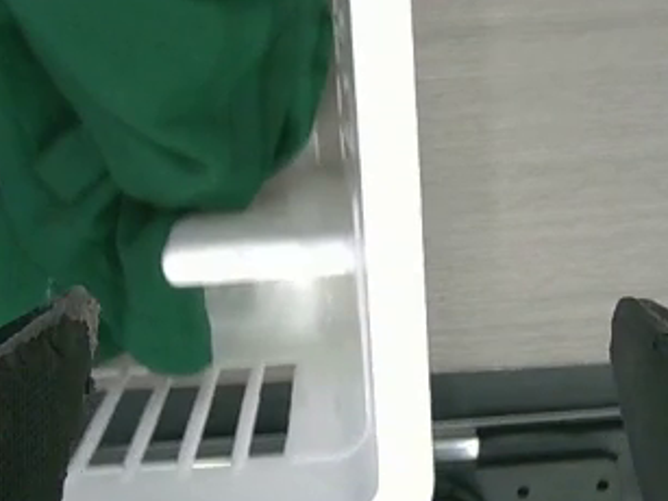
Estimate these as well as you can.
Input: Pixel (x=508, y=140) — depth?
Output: 390 millimetres
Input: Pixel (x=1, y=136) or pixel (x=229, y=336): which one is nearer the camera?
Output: Pixel (x=1, y=136)
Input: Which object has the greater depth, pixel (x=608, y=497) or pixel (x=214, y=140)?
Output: Pixel (x=608, y=497)
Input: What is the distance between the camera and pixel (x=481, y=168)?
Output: 394 millimetres
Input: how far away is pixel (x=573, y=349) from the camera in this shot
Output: 418 millimetres
